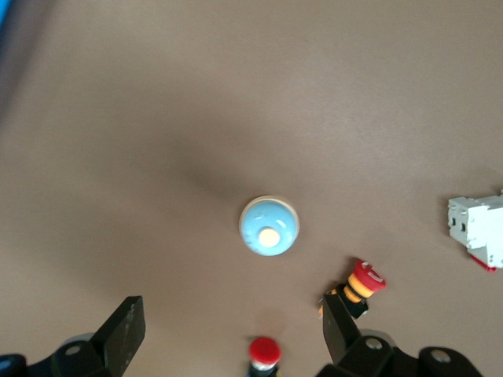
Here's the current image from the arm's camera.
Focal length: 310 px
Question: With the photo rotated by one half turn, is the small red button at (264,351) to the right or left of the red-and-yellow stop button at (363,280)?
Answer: right

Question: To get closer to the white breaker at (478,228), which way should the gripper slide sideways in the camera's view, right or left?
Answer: right

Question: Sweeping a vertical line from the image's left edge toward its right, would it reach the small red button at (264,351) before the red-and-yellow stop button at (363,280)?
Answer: yes

